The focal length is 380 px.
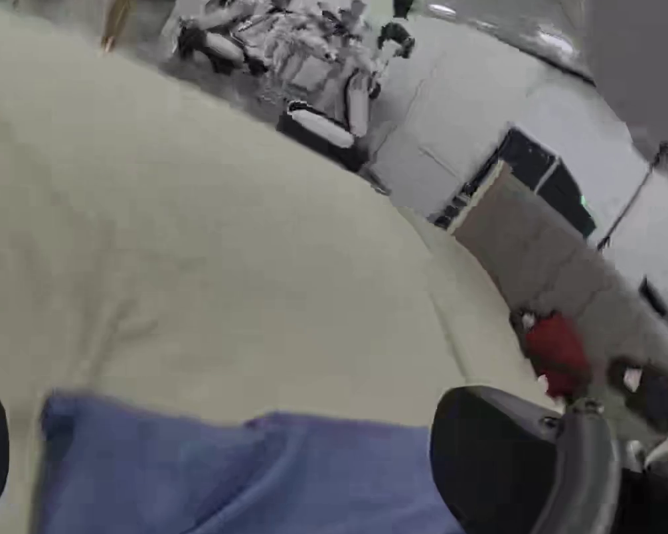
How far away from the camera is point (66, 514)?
0.475 feet

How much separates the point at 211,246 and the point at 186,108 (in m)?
0.492

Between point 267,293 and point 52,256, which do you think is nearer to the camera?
point 52,256

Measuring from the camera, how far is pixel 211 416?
268mm

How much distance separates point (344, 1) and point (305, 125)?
3.872 meters

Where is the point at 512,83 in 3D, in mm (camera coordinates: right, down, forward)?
(1539, -1368, 2665)

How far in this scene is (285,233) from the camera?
0.591m

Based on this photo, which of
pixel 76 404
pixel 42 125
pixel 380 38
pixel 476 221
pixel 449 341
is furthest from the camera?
pixel 380 38

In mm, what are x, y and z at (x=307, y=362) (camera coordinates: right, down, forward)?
(-25, 101, 395)

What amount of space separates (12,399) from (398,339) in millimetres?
501

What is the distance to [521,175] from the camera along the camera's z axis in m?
4.168

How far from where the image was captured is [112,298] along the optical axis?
275 mm

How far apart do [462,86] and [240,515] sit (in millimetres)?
3470

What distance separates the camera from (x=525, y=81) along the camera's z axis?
2.594m

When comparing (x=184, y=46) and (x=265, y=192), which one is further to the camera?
(x=184, y=46)

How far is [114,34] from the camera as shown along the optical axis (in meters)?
1.249

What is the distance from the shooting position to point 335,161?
2.657m

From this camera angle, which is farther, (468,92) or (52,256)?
(468,92)

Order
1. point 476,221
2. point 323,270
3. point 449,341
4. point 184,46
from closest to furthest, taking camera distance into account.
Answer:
point 323,270
point 449,341
point 476,221
point 184,46

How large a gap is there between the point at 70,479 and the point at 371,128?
391.8cm

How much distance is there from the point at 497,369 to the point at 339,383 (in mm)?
529

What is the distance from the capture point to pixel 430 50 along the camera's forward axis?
327.7cm

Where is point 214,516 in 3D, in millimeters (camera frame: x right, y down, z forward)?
(-65, 169, 211)
